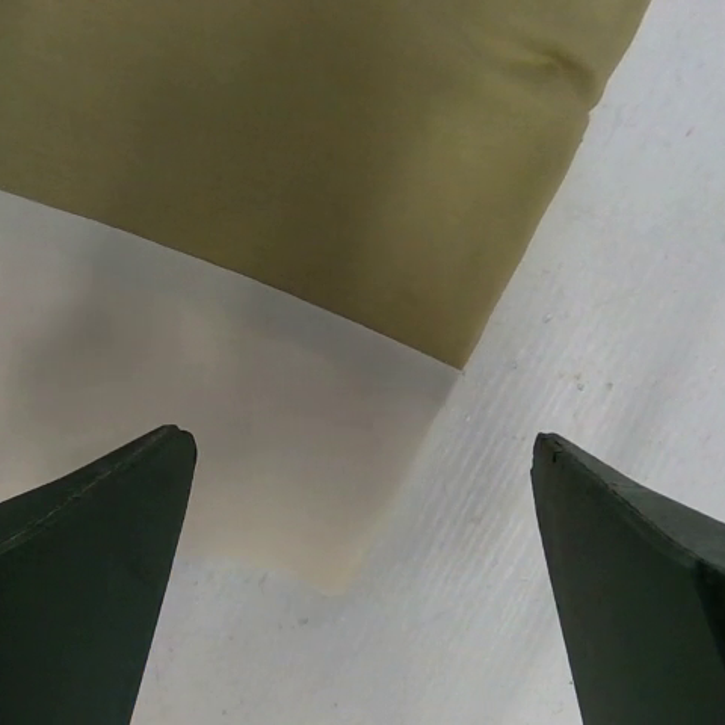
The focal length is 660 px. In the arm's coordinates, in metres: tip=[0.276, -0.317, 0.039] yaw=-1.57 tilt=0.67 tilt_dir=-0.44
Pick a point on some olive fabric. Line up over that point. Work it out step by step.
Olive fabric: pixel (330, 142)
Spot straight below the gripper: (326, 402)
Gap right in the image: about 0.000 m
Gap up in the image: about 0.067 m
Image right, in the arm's axes = (cos(yaw), sin(yaw)) = (cos(-1.57), sin(-1.57)) = (0.001, -1.000)
Image up, in the arm's axes = (-sin(yaw), cos(yaw)) = (1.000, 0.001)
Move = gap right * image right + gap up * image up = 0.000 * (0.001, -1.000) + 0.067 * (1.000, 0.001) = (0.067, 0.000) m
Goal = tip + move = (0.276, -0.317) + (0.067, 0.000) = (0.343, -0.317) m
Distance to move = sqrt(0.067^2 + 0.000^2) = 0.067 m
Lined up to begin with (within 0.02 m)? 0.067 >= 0.02, so no
